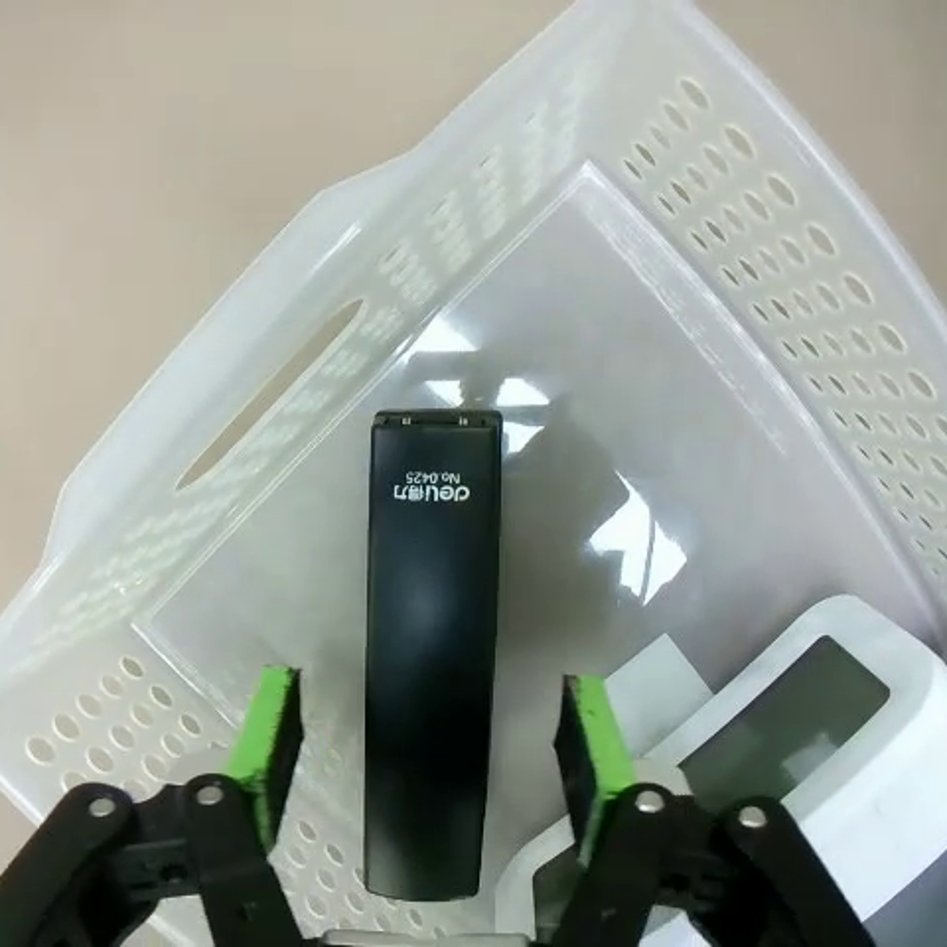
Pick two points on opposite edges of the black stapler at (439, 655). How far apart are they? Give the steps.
Real size: about 2.8 cm
Edges: (365, 654), (493, 657)
Apparent size = sqrt((493 - 365)^2 + (657 - 654)^2) = 128 px
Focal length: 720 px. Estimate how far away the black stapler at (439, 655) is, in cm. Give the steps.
Depth = focal length * real size / apparent size = 720 * 2.8 / 128 = 15.7 cm
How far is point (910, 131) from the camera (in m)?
0.138
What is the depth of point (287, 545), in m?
0.201
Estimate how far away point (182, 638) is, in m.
0.214
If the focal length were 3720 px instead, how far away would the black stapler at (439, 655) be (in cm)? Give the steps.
Depth = focal length * real size / apparent size = 3720 * 2.8 / 128 = 81.4 cm
